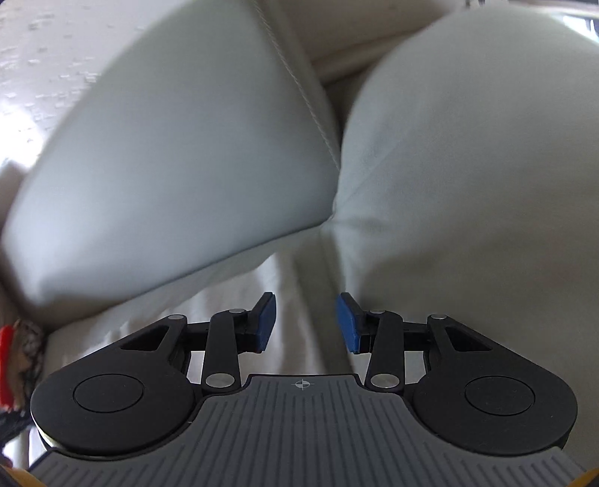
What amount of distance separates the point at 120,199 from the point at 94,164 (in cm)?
5.2

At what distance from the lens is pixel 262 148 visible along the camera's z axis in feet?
0.645

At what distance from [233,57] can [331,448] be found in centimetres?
21.9

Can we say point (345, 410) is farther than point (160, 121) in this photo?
No

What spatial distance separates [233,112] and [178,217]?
0.364ft

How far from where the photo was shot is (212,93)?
0.178 metres

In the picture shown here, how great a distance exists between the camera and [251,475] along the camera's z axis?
33 mm

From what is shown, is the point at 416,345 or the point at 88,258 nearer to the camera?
the point at 416,345

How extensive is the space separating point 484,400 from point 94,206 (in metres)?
0.349

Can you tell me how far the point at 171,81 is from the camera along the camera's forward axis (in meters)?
0.175

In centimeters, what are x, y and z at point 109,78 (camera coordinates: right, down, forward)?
(-18.1, -15.4, 17.5)

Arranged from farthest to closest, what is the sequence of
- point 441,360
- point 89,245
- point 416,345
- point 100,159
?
point 89,245, point 100,159, point 416,345, point 441,360

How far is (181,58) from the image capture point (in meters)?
0.165

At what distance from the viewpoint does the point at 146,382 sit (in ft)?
0.171

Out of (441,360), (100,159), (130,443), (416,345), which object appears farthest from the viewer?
(100,159)

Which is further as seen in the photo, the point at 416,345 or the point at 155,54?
the point at 155,54

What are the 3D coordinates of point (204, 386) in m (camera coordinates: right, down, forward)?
(-0.023, 0.034, 0.056)

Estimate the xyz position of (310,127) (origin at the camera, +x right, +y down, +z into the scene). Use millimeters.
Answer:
(5, -83, 186)

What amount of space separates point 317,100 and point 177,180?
134 millimetres

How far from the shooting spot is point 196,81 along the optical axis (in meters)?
0.174

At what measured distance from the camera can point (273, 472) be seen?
0.111 ft

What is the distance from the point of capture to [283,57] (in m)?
0.161
